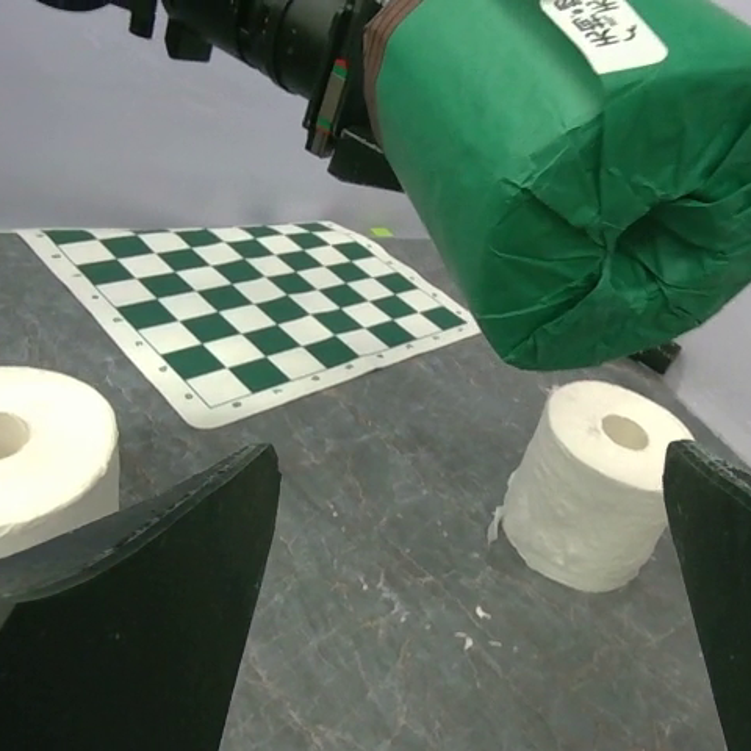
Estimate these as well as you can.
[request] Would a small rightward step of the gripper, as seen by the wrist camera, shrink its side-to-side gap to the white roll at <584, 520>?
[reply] yes
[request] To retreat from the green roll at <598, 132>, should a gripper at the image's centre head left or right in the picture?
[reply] left
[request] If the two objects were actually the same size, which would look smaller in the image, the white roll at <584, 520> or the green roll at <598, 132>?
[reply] the white roll
